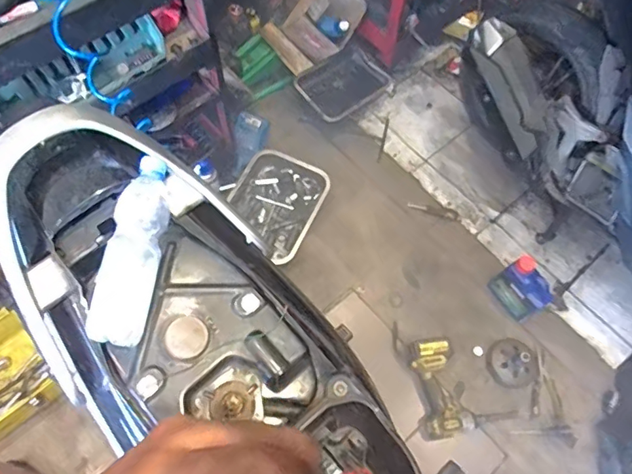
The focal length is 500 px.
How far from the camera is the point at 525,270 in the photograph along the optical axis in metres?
1.474

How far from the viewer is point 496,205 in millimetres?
1816

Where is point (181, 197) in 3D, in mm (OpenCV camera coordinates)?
(-196, -58, 728)

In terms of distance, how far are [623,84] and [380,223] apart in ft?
2.550

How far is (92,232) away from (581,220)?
1.674 m

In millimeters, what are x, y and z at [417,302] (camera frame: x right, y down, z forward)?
(314, 205, 1587)

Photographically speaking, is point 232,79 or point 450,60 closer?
point 232,79

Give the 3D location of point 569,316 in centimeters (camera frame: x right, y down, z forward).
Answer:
(81.9, 25.8, 167.8)

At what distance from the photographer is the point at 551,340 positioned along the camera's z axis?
5.323 ft

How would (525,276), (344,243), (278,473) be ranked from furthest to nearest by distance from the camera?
(344,243) → (525,276) → (278,473)

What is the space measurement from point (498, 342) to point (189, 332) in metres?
1.158

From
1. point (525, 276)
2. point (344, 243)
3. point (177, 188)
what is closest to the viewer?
point (177, 188)

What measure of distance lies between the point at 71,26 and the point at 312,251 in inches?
36.19

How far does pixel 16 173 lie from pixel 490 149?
5.506 ft

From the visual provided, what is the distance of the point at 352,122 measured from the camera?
183.0 cm

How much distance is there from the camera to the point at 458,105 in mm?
1991

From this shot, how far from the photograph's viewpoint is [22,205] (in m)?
0.683

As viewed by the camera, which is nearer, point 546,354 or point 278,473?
point 278,473

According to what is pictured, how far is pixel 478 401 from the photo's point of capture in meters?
1.496

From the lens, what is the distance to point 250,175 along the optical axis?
1.687 metres

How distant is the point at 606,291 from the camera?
174.5cm

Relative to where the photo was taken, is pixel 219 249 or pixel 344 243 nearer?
pixel 219 249

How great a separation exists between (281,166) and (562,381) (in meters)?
1.103
